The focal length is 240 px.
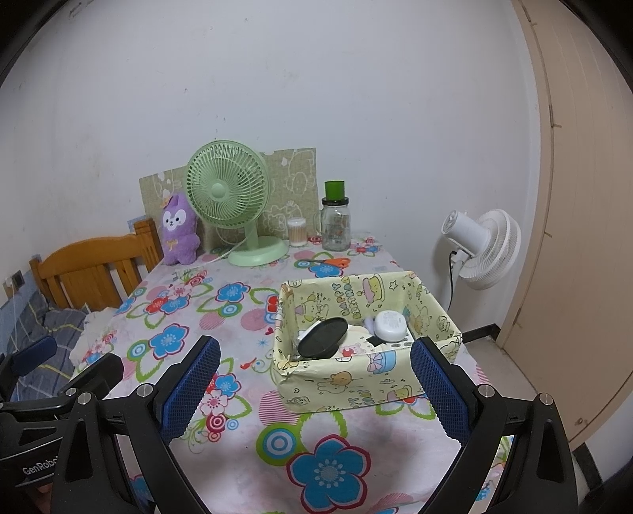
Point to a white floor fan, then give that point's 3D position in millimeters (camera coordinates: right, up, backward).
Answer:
[483,249], at (533, 67, -638)

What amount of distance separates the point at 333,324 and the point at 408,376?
11.7 cm

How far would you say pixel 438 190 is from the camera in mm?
747

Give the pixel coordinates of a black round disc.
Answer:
(323, 336)

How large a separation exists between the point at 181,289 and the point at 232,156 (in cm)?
33.3

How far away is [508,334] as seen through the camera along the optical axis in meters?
1.019

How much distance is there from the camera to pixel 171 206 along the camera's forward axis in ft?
2.077

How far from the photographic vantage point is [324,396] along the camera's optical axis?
0.225 meters

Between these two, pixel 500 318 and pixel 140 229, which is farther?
pixel 500 318

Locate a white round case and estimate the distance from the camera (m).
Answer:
(390, 325), 0.308 m

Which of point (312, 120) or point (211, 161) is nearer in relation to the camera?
point (211, 161)

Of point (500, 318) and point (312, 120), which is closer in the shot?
point (312, 120)

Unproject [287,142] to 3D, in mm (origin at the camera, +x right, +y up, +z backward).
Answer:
(-79, 377, -642)

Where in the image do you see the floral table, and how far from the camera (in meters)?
(237,316), 0.429 meters

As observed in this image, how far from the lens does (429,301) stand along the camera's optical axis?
0.280 metres

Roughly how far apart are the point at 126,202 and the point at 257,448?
2.791 feet

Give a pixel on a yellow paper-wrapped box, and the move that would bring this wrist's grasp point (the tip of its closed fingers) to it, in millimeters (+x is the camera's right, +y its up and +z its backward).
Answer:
(356,384), offset (39, -72, -84)

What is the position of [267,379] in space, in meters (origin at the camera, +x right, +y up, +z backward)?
(-0.064, -0.147, -0.302)

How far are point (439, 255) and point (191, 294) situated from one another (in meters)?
0.856

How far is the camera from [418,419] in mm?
227

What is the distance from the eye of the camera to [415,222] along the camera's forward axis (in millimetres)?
795

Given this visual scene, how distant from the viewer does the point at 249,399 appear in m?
0.272
